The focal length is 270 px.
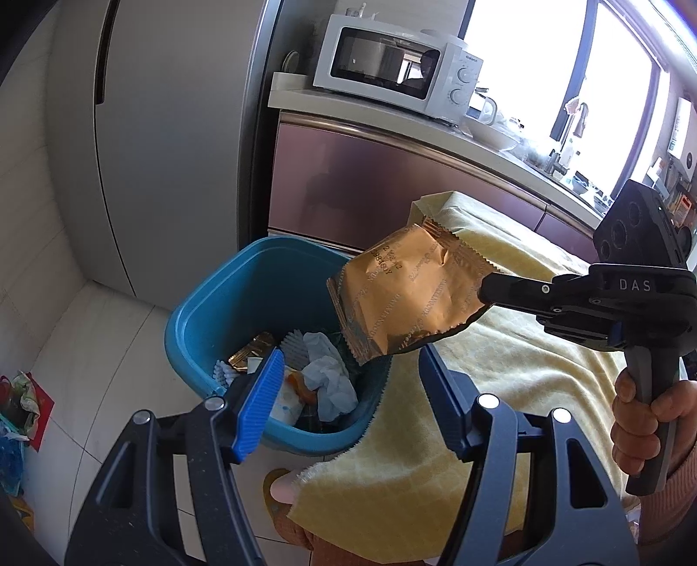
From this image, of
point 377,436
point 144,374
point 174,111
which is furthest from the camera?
point 144,374

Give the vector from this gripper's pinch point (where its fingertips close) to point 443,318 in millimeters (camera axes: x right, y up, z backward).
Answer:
(52, 14, -15)

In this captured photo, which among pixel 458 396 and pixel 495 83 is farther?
pixel 495 83

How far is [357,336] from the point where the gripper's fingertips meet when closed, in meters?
0.027

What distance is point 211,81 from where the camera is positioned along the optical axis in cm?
36.5

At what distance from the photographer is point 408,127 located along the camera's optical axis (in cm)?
50.2

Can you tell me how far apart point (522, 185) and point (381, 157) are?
0.370 metres

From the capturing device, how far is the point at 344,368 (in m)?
0.286

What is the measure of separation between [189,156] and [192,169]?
0.035 meters

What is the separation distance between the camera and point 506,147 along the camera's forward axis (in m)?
0.630

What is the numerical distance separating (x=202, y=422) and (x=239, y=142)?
0.549 metres

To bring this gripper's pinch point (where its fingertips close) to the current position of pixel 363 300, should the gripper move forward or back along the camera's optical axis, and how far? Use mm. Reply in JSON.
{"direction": "forward", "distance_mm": 27}

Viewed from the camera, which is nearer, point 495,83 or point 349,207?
point 349,207

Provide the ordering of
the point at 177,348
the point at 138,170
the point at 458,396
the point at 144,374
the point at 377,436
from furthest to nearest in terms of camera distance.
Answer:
the point at 144,374 → the point at 138,170 → the point at 177,348 → the point at 377,436 → the point at 458,396

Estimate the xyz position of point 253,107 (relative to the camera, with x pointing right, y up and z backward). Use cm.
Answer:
(-20.8, 36.7, -45.3)

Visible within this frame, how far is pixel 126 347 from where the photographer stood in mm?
730

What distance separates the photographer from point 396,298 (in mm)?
152

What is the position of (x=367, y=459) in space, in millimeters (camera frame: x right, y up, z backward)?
(9, -101, -128)

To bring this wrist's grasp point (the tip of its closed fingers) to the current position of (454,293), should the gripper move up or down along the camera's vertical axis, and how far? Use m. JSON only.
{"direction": "up", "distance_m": 0.028}

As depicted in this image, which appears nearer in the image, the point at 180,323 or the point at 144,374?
the point at 180,323

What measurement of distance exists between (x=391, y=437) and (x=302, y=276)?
22.2 cm

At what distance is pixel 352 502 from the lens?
10.4 cm

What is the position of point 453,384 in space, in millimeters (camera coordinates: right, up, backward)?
(37, -37, -86)

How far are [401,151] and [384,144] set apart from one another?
0.136 feet

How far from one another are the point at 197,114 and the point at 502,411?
0.640 meters

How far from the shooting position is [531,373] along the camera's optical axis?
0.167 m

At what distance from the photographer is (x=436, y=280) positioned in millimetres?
155
